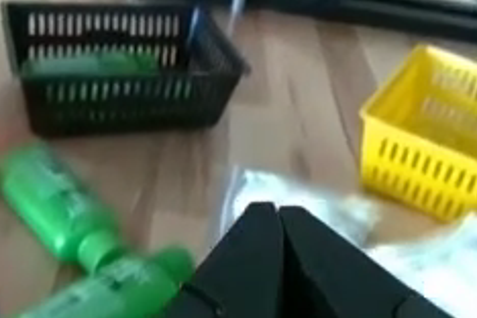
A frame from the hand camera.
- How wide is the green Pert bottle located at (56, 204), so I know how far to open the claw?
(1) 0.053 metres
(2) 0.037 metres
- (2)
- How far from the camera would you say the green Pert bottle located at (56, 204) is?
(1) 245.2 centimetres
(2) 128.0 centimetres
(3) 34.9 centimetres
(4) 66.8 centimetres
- (3)
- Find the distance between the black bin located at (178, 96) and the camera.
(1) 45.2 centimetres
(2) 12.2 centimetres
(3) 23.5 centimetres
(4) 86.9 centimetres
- (1)
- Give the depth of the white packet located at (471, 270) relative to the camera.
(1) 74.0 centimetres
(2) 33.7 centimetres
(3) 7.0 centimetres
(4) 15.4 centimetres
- (2)
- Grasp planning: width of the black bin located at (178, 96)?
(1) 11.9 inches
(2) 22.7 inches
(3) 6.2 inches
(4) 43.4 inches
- (3)
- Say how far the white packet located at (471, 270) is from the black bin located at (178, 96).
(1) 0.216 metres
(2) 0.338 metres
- (1)
